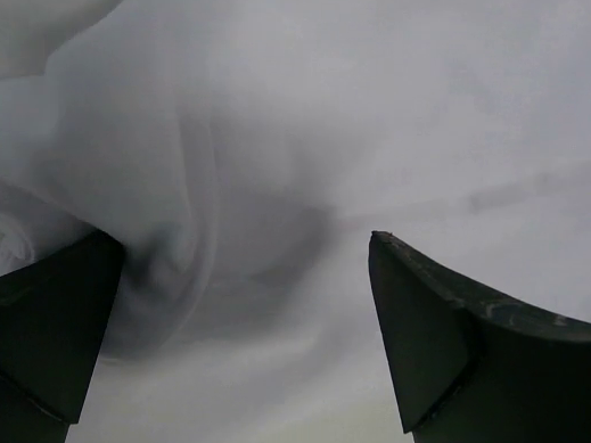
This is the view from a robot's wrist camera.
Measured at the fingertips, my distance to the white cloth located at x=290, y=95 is 5.1 cm.
